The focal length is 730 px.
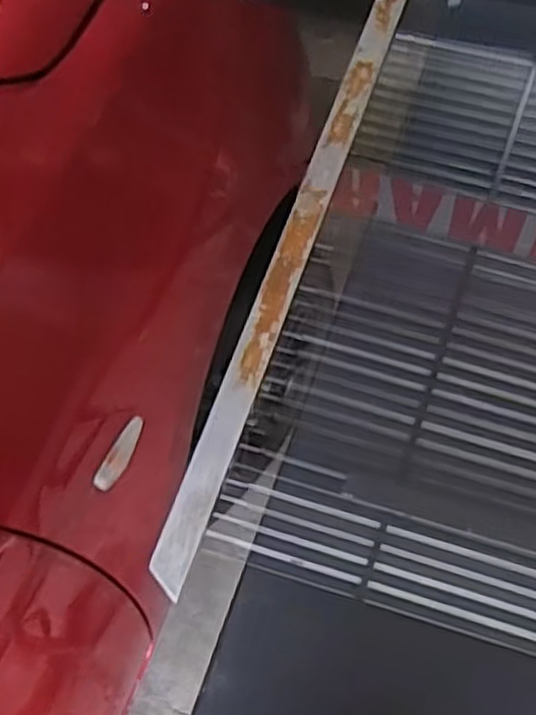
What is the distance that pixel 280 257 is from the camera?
2.655 feet

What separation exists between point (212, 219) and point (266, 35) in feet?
1.180

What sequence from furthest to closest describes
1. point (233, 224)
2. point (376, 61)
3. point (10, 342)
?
point (233, 224) → point (376, 61) → point (10, 342)

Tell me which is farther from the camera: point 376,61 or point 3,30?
point 376,61

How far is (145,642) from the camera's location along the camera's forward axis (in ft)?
3.375

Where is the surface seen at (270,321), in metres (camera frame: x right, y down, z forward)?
(0.003, -0.035, 0.776)

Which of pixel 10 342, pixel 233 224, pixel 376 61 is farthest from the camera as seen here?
pixel 233 224

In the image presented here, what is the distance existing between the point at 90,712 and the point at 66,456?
0.435 m

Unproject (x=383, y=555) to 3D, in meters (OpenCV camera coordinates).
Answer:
(0.412, 0.705, 2.515)

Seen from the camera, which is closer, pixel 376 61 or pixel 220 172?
pixel 376 61

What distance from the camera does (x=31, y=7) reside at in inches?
30.15

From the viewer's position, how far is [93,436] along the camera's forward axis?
32.32 inches

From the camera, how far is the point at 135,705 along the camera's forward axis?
1.290 metres

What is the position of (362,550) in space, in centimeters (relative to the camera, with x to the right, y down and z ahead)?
(33.5, 68.5, 251.1)

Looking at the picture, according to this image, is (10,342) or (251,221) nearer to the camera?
(10,342)

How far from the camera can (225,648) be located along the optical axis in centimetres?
65.0

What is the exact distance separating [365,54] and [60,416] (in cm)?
56.2

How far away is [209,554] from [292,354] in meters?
1.679

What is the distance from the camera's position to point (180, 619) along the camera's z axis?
4.365 feet

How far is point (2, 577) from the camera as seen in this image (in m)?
0.728

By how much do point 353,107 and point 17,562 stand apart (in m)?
0.632

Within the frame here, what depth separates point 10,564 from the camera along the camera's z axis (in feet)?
2.405

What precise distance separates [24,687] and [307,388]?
222.2 centimetres
